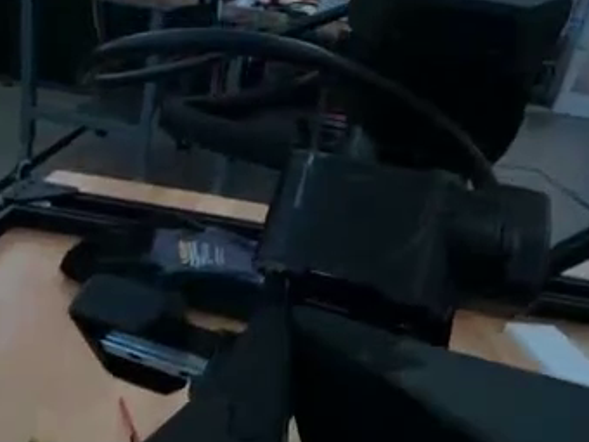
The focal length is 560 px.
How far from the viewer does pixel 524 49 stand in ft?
0.52

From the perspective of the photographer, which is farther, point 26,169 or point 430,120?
point 26,169

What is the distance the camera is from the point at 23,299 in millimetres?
434

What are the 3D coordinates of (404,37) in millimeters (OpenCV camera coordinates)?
(30, -50, 158)

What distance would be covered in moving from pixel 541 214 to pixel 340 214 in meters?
0.05

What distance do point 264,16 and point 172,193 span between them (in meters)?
1.75

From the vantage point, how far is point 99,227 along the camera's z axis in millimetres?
544

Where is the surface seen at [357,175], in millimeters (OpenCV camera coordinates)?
(15, -11, 141)

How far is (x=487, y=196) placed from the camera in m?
0.14

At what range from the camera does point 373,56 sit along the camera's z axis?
0.537 feet

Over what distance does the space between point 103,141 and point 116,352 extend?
11.427ft

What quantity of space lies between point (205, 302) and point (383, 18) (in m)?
0.35

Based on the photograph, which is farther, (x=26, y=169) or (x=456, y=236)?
(x=26, y=169)

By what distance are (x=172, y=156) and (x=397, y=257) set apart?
3.26 metres

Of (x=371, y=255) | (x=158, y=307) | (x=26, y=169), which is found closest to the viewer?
(x=371, y=255)

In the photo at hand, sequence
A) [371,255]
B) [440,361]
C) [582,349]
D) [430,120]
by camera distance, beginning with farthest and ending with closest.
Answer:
[582,349], [430,120], [371,255], [440,361]

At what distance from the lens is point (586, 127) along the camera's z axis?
586.6cm

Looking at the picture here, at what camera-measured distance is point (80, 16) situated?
136.47 inches

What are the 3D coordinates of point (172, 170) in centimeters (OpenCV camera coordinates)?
(-67.4, -27.5, 303.9)

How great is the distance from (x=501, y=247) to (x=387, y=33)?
0.07 m

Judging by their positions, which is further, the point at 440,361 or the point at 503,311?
the point at 503,311

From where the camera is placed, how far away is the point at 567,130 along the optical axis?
18.701 ft

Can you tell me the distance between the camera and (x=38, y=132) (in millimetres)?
3320
